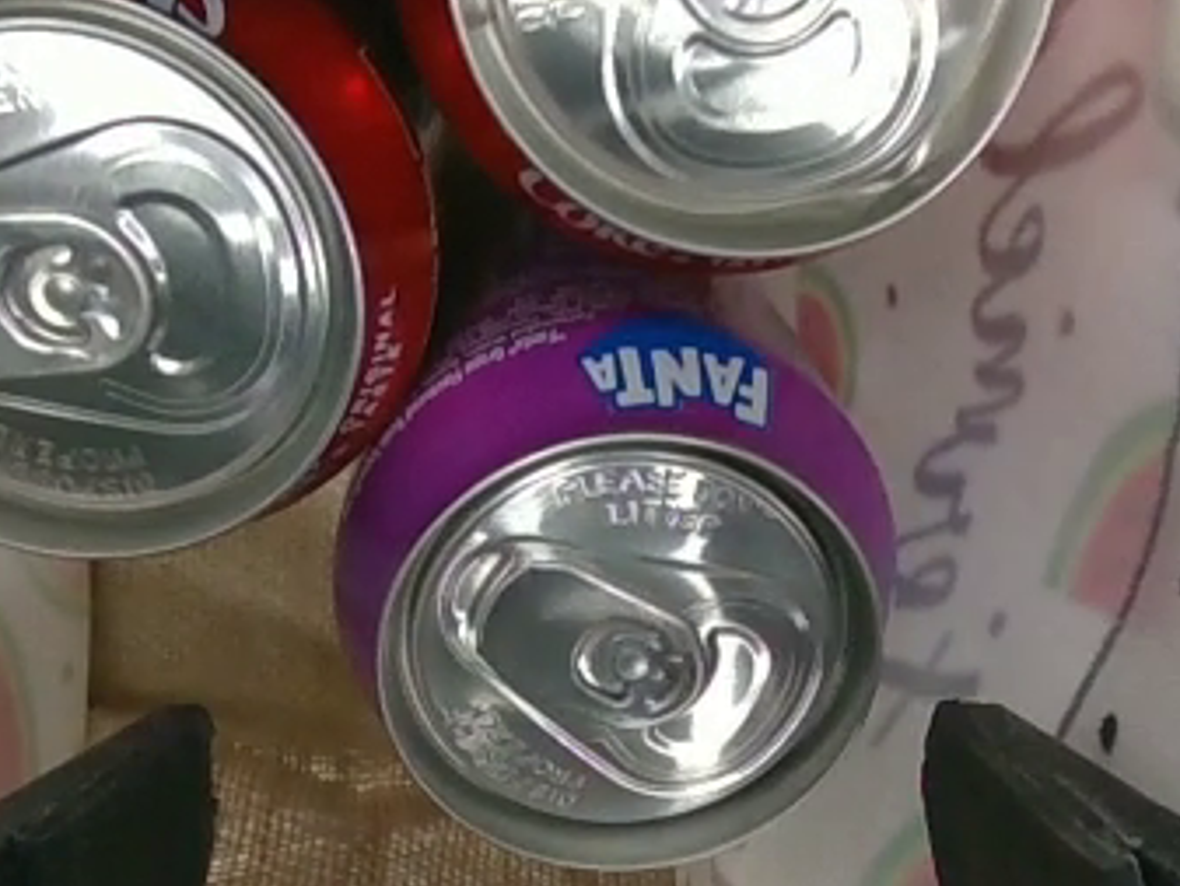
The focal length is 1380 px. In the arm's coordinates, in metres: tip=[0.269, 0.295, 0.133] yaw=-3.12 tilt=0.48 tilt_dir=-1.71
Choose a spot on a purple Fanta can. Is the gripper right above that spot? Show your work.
Purple Fanta can: pixel (614, 534)
Spot straight below the gripper: (570, 725)
Offset right in the picture ≈ 0.004 m
Offset up in the picture ≈ 0.022 m
Picture right, in the arm's axes = (cos(yaw), sin(yaw)) = (cos(-3.12), sin(-3.12)) = (-1.000, -0.022)
Picture up, in the arm's axes = (-sin(yaw), cos(yaw)) = (0.022, -1.000)
Move = offset right · picture right + offset up · picture up = 0.004 · (-1.000, -0.022) + 0.022 · (0.022, -1.000) = (-0.004, -0.022) m
Goal = tip + move = (0.269, 0.295) + (-0.004, -0.022) = (0.265, 0.273) m
Length of the move = √((-0.004)² + (-0.022)²) = 0.022 m
Lined up (within 0.02 m)? 0.022 ≥ 0.02, so no
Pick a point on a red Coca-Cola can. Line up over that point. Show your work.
Red Coca-Cola can: pixel (103, 253)
Spot straight below the gripper: (570, 725)
Offset right in the picture ≈ -0.041 m
Offset up in the picture ≈ 0.052 m
Picture right, in the arm's axes = (cos(yaw), sin(yaw)) = (cos(-3.12), sin(-3.12)) = (-1.000, -0.022)
Picture up, in the arm's axes = (-sin(yaw), cos(yaw)) = (0.022, -1.000)
Move = offset right · picture right + offset up · picture up = -0.041 · (-1.000, -0.022) + 0.052 · (0.022, -1.000) = (0.042, -0.051) m
Goal = tip + move = (0.269, 0.295) + (0.042, -0.051) = (0.311, 0.244) m
Length of the move = √(0.042² + (-0.051)²) = 0.066 m
Lined up before moving (within 0.02 m)? 0.066 ≥ 0.02, so no
